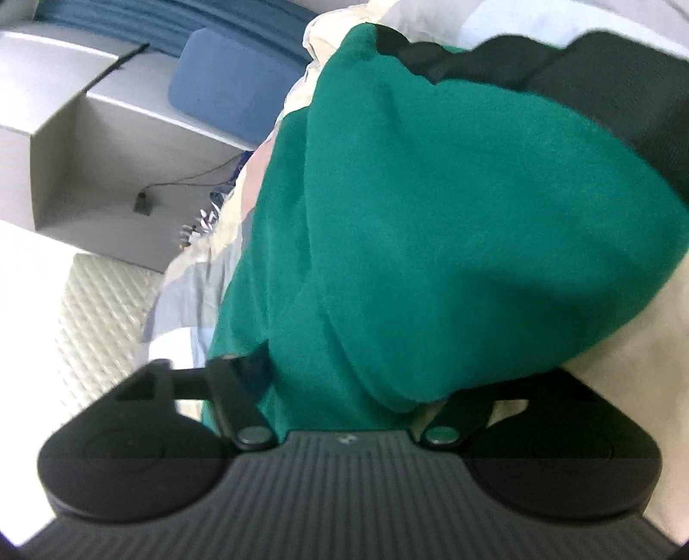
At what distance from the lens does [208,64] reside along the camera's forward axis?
0.967 meters

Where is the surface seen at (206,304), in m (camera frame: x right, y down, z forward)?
(-0.300, 0.072, 0.627)

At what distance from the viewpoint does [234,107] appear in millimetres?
1123

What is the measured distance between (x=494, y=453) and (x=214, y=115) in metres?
1.402

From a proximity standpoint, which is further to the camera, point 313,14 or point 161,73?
point 313,14

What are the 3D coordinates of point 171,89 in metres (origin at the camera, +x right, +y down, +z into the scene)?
(-0.724, -0.736, 1.005)

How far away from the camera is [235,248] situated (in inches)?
23.87

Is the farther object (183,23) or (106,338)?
(183,23)

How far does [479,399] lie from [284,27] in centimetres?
206.6

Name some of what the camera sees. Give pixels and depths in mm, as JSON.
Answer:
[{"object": "patchwork bedding", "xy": [189, 284], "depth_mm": 678}]

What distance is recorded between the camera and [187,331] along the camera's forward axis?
61.6cm

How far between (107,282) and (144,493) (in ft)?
4.188

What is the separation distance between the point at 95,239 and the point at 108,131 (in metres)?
0.478

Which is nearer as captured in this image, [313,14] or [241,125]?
[241,125]

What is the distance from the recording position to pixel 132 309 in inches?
38.22

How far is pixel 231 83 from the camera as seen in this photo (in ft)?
3.427

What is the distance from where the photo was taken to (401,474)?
4.7 centimetres

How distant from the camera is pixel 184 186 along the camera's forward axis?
1.339 m
